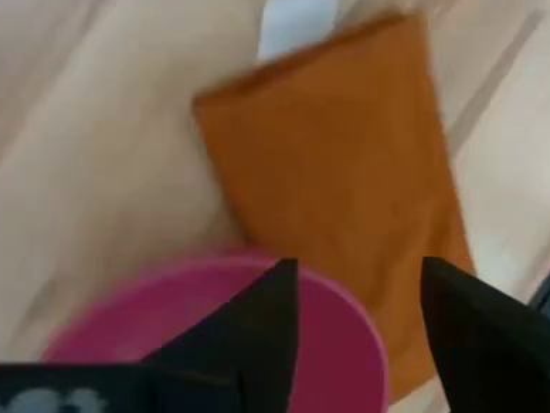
How far does the camera sit from the napkin at column 335, row 168?
233 mm

Work out how far pixel column 288, row 193 is from the camera's viewpoint.
232 mm

Depth-wise, which is further back, pixel column 237, row 351 or pixel column 420, row 335?
Pixel column 420, row 335

Depth to pixel column 101, row 100, please.
213 mm

So how far away from us is pixel column 418, row 183 in this picture?
249 mm

